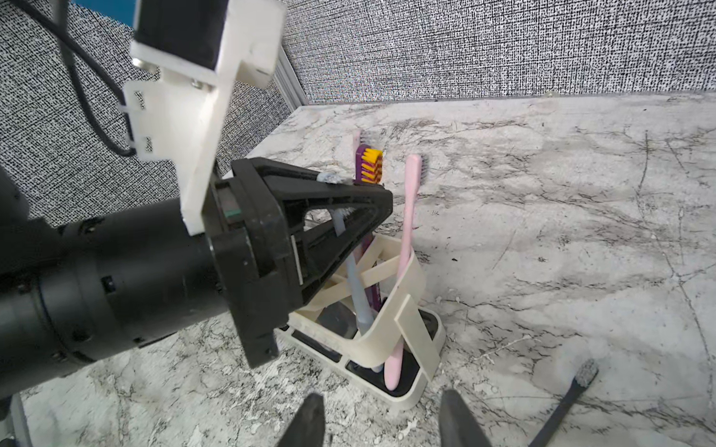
**Question:** Point 523,147 or point 83,259, which one's closer?
**Answer:** point 83,259

**Question:** In terms of distance to the camera, which is greater: point 213,148 or point 306,113?
**Answer:** point 306,113

**Question:** Give me the depth of point 682,339.
**Answer:** 22.1 centimetres

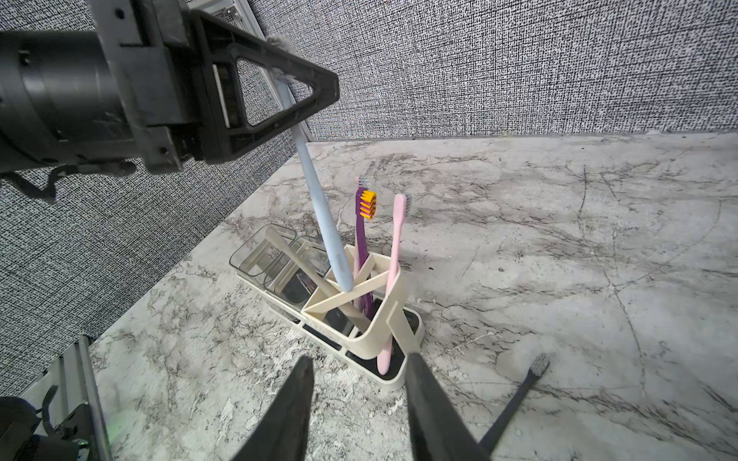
**Question:** Point 253,395 or point 328,58, which one's closer?
**Answer:** point 253,395

**Question:** In terms of distance to the camera, which is greater: point 395,404 or point 549,72?
**Answer:** point 549,72

**Question:** Give me the depth of point 353,94.
**Answer:** 67.5 centimetres

